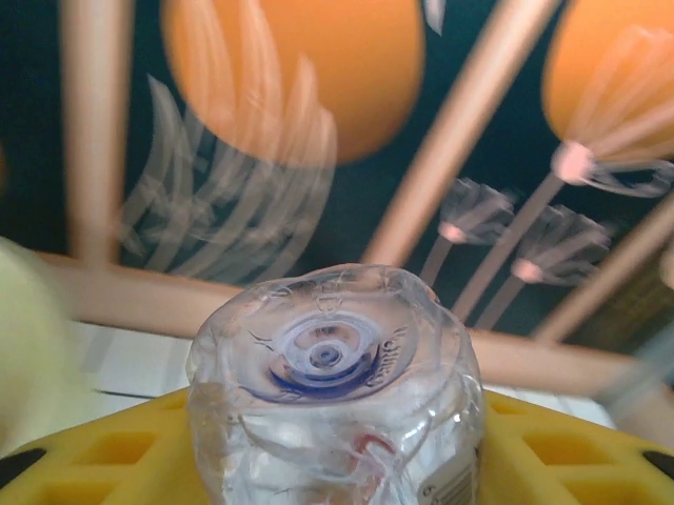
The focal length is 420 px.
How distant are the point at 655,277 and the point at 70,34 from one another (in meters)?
0.80

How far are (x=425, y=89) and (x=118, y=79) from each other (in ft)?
0.95

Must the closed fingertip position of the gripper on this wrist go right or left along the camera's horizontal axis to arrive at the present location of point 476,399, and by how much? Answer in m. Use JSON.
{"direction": "right", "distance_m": 0.025}

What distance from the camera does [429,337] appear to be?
0.279 feet

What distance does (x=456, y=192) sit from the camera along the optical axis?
0.49m

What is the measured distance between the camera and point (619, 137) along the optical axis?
18.46 inches

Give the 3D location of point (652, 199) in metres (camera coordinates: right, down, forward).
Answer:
(0.411, -0.072, 0.534)

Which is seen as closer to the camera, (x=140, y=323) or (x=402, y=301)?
(x=402, y=301)

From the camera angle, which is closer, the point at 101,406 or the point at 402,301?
the point at 402,301

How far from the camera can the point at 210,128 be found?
0.42m

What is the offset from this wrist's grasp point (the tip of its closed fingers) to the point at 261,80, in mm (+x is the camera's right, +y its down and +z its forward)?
(-71, -199, 297)

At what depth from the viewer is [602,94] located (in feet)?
1.42

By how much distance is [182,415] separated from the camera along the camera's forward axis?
75mm

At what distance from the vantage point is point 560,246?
572 millimetres

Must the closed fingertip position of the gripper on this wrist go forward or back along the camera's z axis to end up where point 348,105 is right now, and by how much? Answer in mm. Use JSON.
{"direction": "forward", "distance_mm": 322}

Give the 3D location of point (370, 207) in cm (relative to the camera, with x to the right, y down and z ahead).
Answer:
(4.2, -5.6, 49.7)

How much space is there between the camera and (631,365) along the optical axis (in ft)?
2.60

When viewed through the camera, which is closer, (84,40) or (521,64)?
(84,40)

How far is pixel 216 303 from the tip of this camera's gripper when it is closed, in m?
0.51

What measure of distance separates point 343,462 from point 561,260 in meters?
0.61

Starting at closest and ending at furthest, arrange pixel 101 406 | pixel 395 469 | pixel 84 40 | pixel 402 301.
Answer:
pixel 395 469 < pixel 402 301 < pixel 84 40 < pixel 101 406

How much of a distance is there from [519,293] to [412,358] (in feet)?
1.99

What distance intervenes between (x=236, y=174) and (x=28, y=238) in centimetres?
25.7

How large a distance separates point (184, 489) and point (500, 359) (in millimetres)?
743

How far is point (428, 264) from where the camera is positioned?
1.858 feet

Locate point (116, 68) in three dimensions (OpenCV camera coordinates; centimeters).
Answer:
(-19.7, -16.8, 37.2)

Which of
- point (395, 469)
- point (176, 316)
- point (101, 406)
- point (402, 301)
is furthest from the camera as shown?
point (176, 316)
